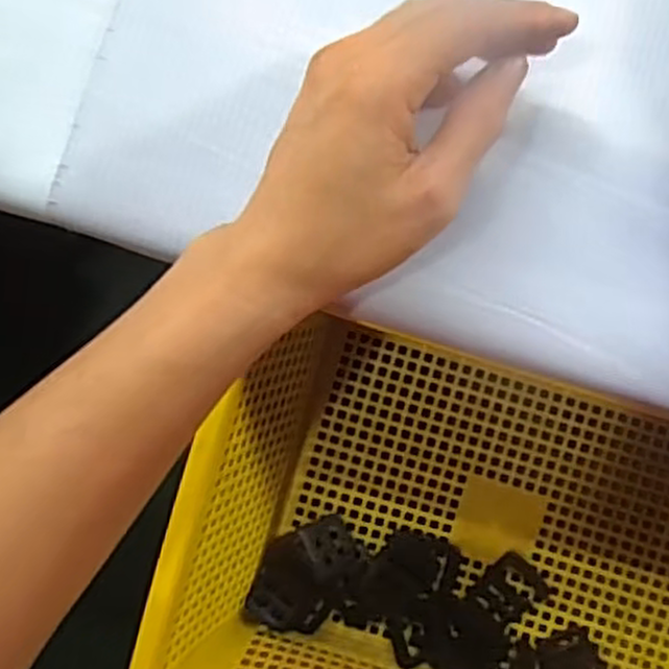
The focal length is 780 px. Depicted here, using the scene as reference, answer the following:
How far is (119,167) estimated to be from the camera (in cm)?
32.4

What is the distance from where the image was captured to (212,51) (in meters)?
0.317

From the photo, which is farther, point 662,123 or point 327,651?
point 327,651

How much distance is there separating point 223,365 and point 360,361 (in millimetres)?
197

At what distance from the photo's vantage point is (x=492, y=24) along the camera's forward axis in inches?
9.40

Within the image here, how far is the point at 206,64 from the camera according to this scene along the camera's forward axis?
12.48 inches

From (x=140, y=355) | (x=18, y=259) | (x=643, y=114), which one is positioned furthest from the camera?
(x=18, y=259)

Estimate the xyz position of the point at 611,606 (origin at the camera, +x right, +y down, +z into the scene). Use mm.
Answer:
(160, 154, 457)

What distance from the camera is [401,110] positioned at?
0.234 metres

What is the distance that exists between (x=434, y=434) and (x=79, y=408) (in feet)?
0.774

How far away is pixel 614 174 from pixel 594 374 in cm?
8.1

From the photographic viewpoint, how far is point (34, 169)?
324 mm

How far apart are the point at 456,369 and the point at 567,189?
6.70 inches

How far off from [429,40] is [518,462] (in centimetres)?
28.7

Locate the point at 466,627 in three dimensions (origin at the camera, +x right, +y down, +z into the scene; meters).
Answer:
(0.079, 0.167, 0.478)

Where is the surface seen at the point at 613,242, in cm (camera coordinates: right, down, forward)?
(11.2, -3.7, 30.1)

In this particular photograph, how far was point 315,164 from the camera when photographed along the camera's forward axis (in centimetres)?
24.5

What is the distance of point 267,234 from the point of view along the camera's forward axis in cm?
25.8

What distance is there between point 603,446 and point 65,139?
31.9 cm

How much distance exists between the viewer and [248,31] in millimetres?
314

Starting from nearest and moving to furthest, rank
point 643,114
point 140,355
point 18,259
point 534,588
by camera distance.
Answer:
point 140,355 → point 643,114 → point 534,588 → point 18,259

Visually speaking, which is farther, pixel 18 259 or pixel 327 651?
pixel 18 259

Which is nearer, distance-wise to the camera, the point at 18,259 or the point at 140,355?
the point at 140,355
